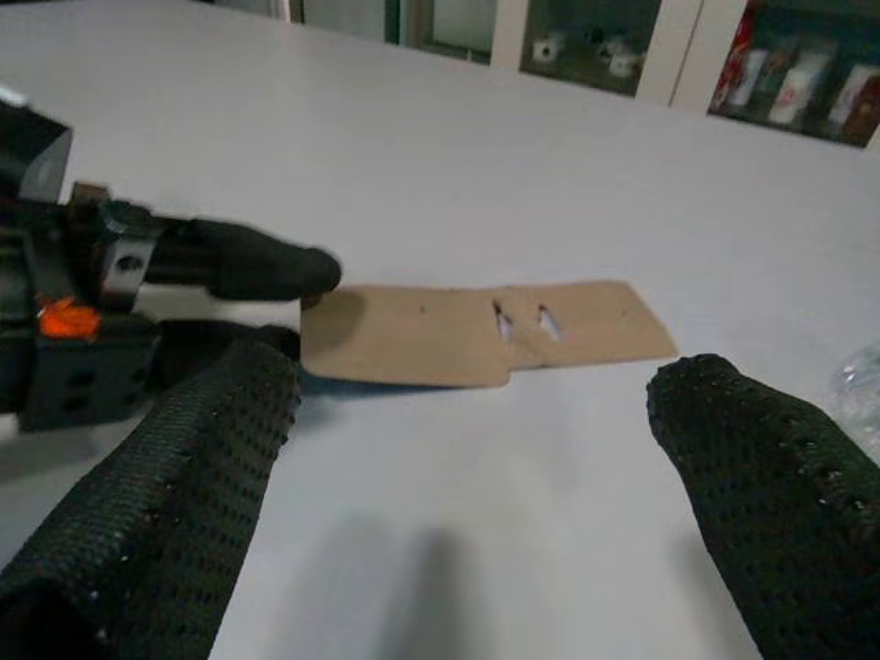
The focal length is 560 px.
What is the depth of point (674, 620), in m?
0.143
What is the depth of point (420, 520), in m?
0.163
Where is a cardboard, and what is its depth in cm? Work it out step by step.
Location: (395, 336)
Opposite edges: (302, 338), (665, 331)
Apparent size = sqrt((665 - 302)^2 + (338 - 331)^2) = 363 px
True size ≈ 15.4 cm
Distance from the camera = focal length * true size / apparent size = 560 * 15.4 / 363 = 23.8 cm
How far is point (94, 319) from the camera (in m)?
0.144
